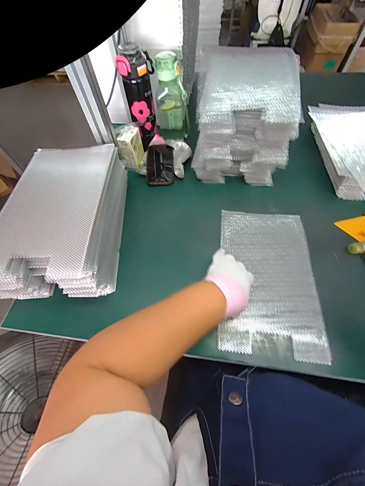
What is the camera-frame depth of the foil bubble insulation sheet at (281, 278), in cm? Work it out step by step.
Opposite edges: (295, 215), (296, 361)
Actual size across the view ≈ 32.3 cm
Size in pixels = √((296 − 295)² + (361 − 215)²) = 146 px
Focal length ≈ 200 px
Depth = focal length × actual size / size in pixels = 200 × 32.3 / 146 = 44.2 cm
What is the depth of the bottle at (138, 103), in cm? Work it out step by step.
Opposite edges: (118, 45), (148, 145)
Actual size across the view ≈ 29.6 cm
Size in pixels = √((148 − 118)² + (145 − 45)²) = 104 px
Depth = focal length × actual size / size in pixels = 200 × 29.6 / 104 = 56.9 cm
